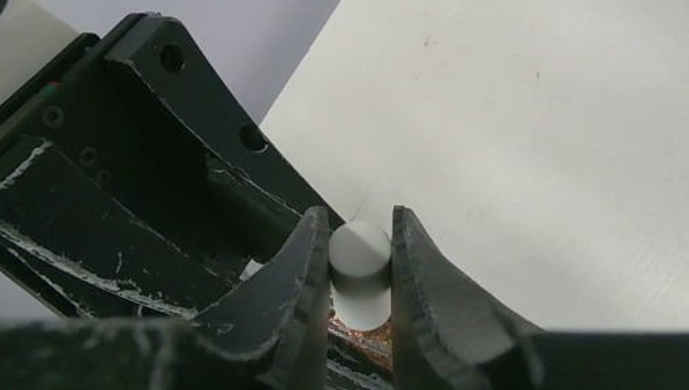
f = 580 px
Hey, which is nearer the camera, point (47, 19) or point (541, 33)?
point (47, 19)
In this photo, does point (78, 207) lie less than 30 cm from the point the shot was taken from? Reply YES or NO.
YES
How far is point (541, 278) from me, looking through this camera (centimetres)?
44.1 cm
Compute the norm of the vector from point (541, 278) to point (47, 19). Report lengths in centimetres.
38.3 cm
